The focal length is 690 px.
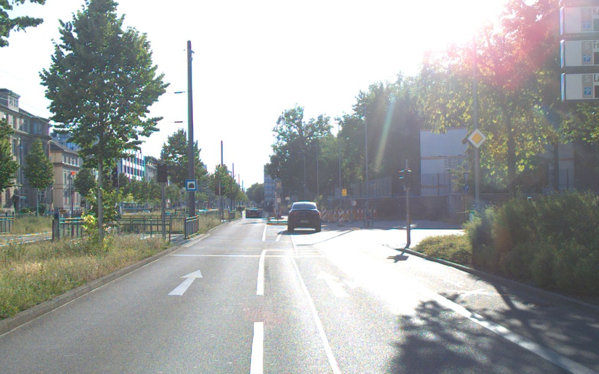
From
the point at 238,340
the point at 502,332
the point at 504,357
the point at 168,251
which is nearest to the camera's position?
the point at 504,357

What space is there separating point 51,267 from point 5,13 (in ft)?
16.2

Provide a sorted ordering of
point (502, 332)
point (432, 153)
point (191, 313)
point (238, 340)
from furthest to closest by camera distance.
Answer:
point (432, 153) > point (191, 313) > point (502, 332) > point (238, 340)

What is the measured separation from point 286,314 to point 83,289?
4021mm

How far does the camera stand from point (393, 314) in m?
10.0

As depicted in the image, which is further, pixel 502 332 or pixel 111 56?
pixel 111 56

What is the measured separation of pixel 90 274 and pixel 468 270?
8.92 m

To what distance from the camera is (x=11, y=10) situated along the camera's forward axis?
10.2 metres

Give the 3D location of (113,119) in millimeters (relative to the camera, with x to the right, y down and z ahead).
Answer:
(-5067, -1755, 19138)

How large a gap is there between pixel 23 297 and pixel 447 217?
48729mm

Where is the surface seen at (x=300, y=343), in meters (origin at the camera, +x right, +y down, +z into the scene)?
(0.01, 1.70, 7.88)

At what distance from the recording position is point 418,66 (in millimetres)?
23734

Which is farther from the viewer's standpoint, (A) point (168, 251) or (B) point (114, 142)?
(A) point (168, 251)

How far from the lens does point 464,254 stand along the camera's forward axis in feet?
62.9

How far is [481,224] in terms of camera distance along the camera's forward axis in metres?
17.8

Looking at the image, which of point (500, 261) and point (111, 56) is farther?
point (111, 56)

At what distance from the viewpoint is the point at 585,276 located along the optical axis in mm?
11538

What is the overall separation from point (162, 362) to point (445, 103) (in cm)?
1786

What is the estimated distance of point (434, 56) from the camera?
24.6 meters

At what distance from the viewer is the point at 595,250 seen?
1163 centimetres

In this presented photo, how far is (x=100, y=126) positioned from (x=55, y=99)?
1410 mm

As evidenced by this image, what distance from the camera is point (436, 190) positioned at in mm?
71393

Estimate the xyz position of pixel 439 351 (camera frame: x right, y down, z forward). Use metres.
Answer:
(1.51, 1.68, 7.40)
